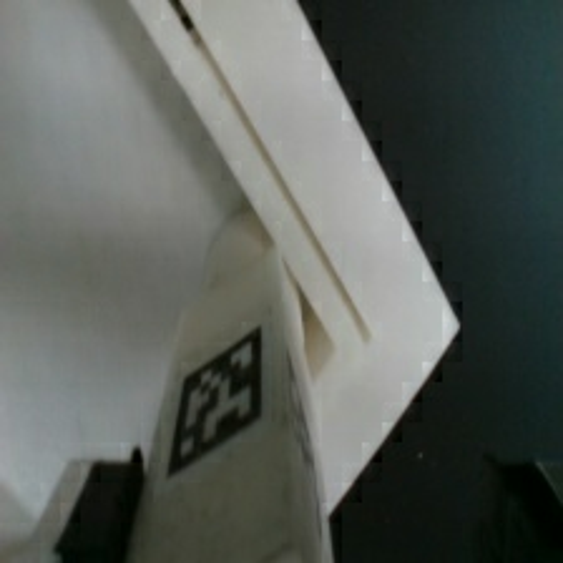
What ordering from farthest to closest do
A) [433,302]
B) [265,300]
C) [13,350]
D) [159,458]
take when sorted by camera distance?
[13,350]
[433,302]
[265,300]
[159,458]

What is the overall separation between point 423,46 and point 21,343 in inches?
6.01

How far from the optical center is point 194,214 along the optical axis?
0.138 m

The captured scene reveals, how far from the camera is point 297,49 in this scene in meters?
0.102

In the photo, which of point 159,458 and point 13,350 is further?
point 13,350

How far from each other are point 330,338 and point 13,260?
10.9 cm

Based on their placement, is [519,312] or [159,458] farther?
[519,312]

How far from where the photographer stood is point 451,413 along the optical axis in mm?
167

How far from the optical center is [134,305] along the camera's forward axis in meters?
0.144

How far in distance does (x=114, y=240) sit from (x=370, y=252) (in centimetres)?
8.7

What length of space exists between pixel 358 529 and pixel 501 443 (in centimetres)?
6.5

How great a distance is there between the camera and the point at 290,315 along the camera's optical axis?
101 mm

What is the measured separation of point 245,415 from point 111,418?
0.100 metres

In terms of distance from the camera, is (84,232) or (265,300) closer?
(265,300)

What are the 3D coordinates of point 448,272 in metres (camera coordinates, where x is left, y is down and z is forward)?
(-0.062, -0.001, 0.152)

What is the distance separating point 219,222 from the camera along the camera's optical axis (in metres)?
0.139

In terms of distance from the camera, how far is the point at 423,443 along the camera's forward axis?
0.169 m

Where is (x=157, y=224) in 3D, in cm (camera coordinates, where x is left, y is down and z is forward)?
(4.4, -1.0, 13.8)

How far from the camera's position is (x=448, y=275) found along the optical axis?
15.2 centimetres

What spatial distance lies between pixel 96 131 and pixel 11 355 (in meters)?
0.060

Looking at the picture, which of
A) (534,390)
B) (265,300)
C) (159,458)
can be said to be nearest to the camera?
(159,458)

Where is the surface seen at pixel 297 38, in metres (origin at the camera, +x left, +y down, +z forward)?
(-0.003, -0.034, 0.102)

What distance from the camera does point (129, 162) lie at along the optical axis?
0.434 ft
